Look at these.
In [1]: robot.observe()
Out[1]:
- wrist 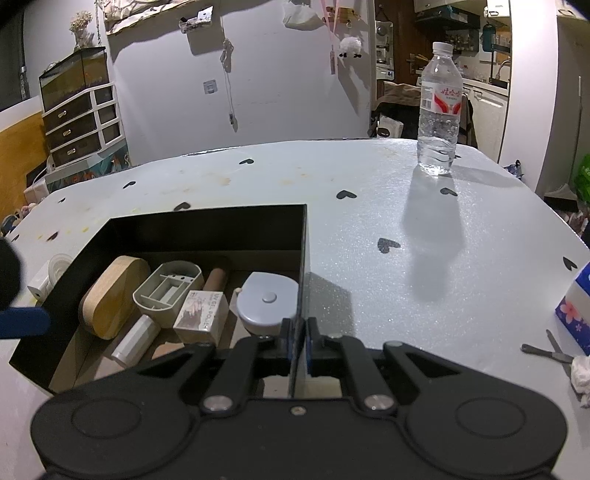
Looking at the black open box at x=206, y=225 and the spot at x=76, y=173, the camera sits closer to the black open box at x=206, y=225.
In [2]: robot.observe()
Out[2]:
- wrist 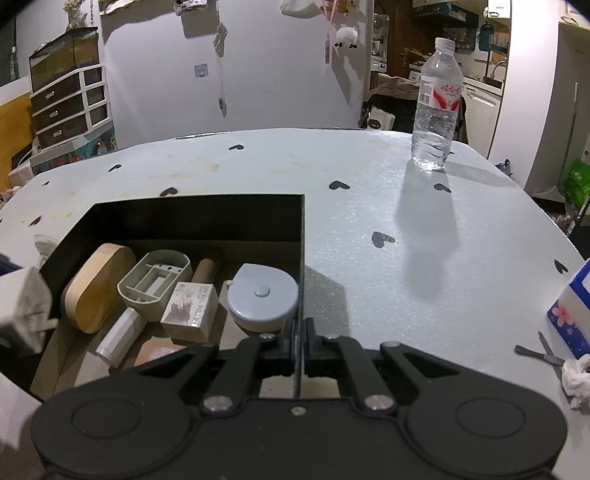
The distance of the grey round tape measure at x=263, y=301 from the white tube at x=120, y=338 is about 10.8 cm.
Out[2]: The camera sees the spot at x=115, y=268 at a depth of 19.3 cm.
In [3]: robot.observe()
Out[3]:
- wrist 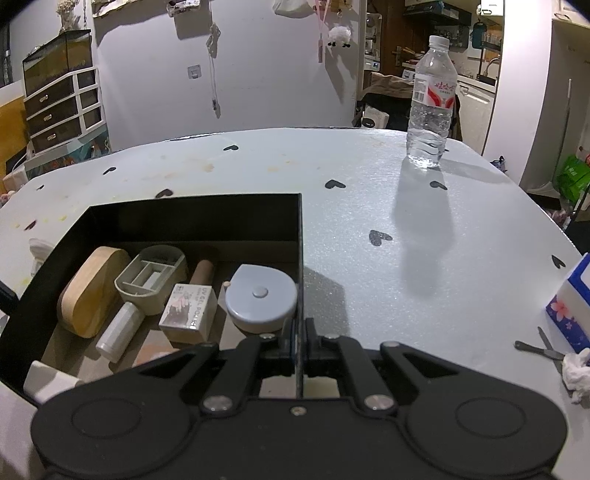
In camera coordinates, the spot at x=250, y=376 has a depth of 6.7 cm.
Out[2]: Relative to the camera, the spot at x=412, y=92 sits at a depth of 87.5 cm.
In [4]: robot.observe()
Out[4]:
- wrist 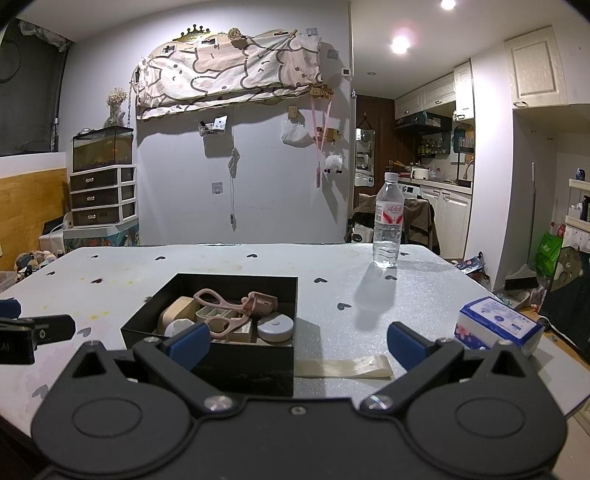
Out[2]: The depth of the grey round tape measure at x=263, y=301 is 18.6 cm.
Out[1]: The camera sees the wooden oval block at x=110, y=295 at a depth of 18.7 cm.
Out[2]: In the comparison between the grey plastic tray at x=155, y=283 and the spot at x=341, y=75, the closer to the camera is the grey plastic tray at x=155, y=283.
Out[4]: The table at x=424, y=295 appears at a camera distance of 49.6 cm.
